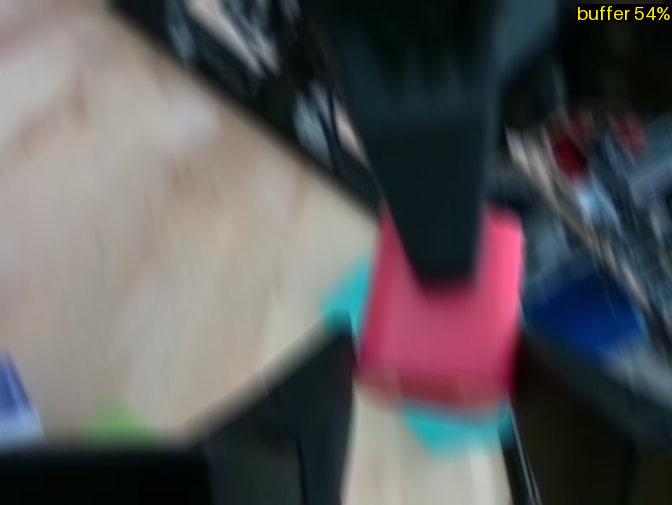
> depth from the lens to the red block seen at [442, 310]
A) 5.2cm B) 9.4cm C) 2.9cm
B) 9.4cm
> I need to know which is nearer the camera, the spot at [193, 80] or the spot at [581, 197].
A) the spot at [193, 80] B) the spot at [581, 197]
A) the spot at [193, 80]
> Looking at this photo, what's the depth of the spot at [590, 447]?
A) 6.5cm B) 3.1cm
A) 6.5cm
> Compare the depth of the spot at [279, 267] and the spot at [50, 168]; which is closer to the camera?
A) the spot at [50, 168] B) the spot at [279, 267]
A) the spot at [50, 168]
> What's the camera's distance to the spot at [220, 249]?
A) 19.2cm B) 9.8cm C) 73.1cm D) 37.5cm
D) 37.5cm
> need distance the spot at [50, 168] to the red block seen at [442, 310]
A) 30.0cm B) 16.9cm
A) 30.0cm
